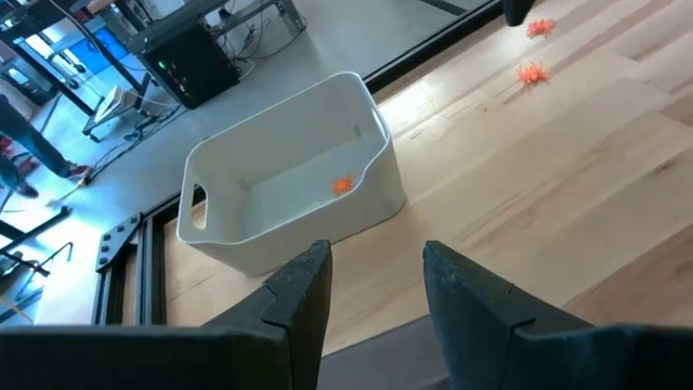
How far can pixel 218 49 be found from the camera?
8.570 feet

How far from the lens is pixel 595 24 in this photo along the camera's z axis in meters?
0.376

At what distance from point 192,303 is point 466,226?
26.7 cm

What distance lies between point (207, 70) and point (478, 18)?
8.773ft

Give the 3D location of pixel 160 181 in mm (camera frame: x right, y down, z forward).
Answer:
(-1223, -108, 2270)

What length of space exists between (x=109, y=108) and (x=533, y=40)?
354.3 cm

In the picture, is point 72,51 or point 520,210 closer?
point 520,210

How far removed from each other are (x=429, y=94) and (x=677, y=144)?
0.740 feet

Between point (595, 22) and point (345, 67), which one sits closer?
point (595, 22)

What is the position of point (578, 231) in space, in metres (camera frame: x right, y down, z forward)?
(0.165, 0.024, 0.249)

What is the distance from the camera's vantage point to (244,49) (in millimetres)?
3088

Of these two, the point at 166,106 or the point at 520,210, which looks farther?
the point at 166,106

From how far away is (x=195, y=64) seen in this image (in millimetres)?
2628

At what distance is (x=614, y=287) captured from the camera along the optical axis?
0.220 m

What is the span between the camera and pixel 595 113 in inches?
12.05

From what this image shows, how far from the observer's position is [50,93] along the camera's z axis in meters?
3.857

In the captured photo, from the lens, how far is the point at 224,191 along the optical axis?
388mm
